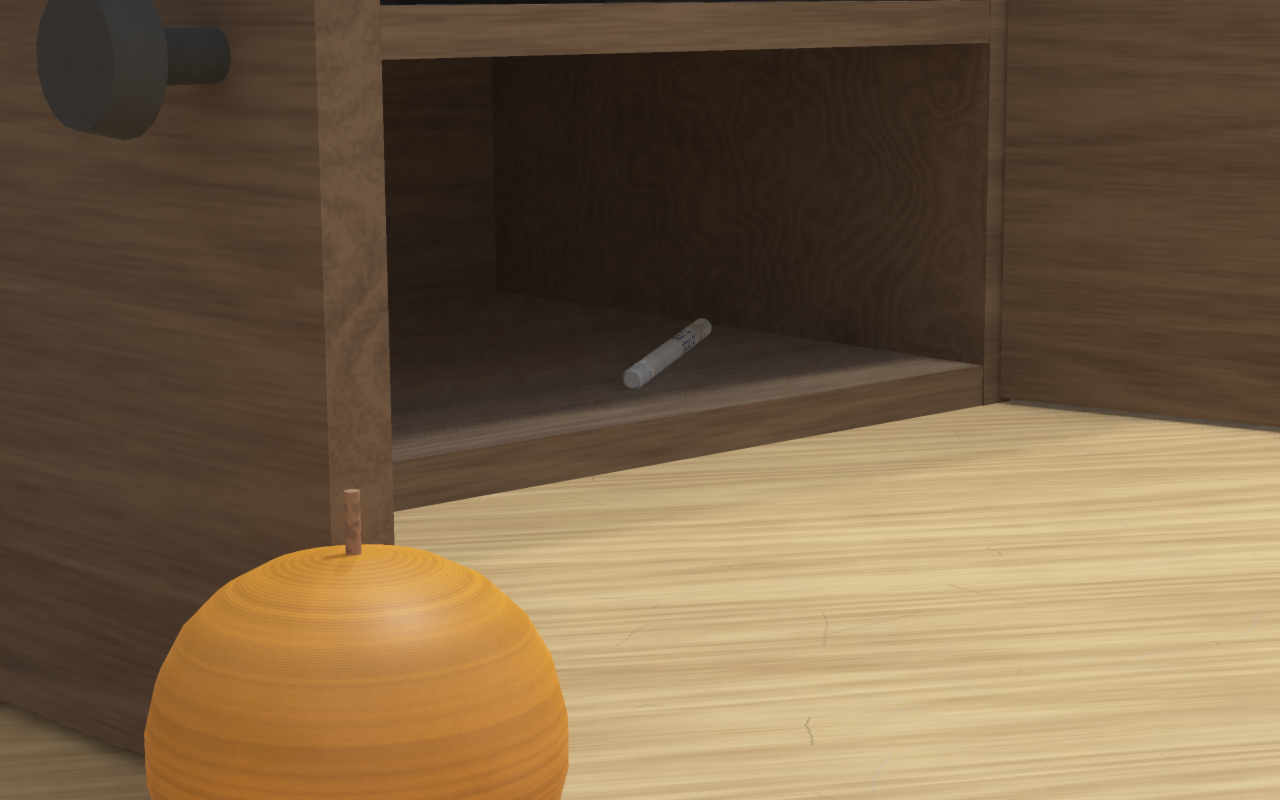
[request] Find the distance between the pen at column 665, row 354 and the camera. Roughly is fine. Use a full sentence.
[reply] The pen at column 665, row 354 lies at roughly 82 cm from the camera.
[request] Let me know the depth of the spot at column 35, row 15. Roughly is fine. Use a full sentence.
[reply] In this image, the depth of the spot at column 35, row 15 is roughly 44 cm.
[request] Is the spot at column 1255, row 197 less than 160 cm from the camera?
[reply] yes
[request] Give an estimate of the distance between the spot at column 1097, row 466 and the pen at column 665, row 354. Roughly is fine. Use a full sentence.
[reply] Taking depth into account, the spot at column 1097, row 466 and the pen at column 665, row 354 are 17 cm apart.
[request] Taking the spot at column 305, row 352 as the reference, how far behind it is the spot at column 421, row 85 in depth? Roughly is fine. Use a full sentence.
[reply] The difference in camera distance, the spot at column 421, row 85 minus the spot at column 305, row 352, is 62 cm.
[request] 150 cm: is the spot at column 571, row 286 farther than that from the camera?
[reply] no
